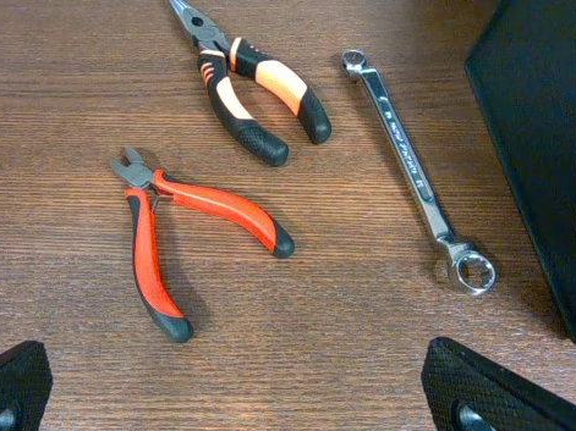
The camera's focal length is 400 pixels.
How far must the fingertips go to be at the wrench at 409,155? approx. 16.6 centimeters
